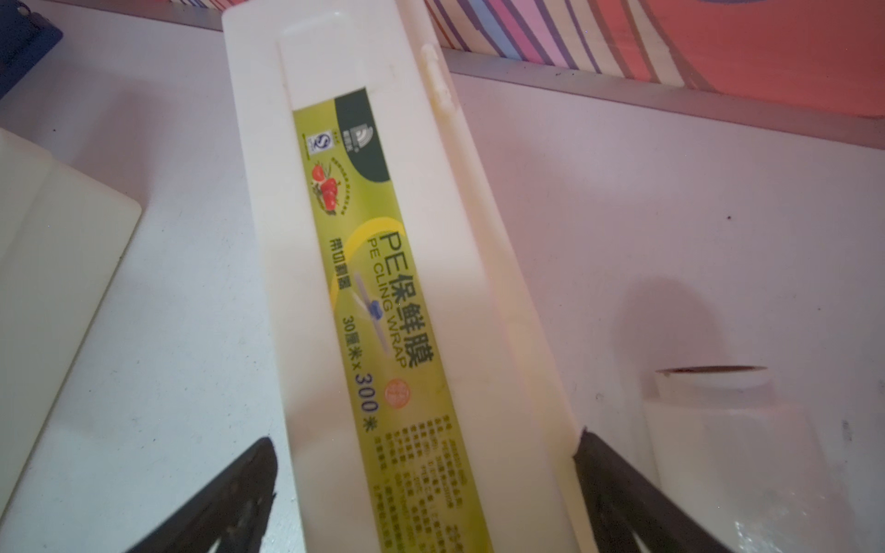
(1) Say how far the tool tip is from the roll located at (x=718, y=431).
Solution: 116 millimetres
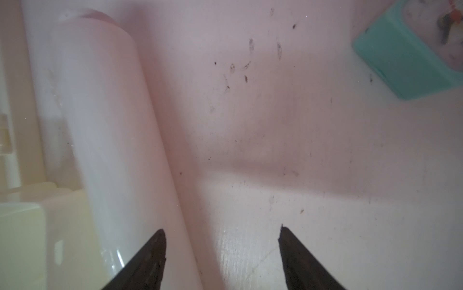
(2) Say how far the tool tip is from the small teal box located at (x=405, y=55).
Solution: 158 millimetres
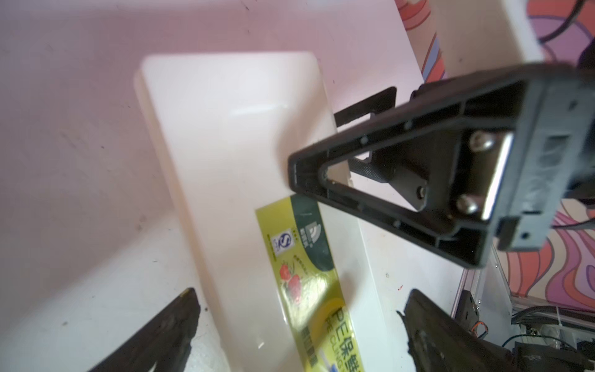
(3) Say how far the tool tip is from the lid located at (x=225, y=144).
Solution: 72 millimetres
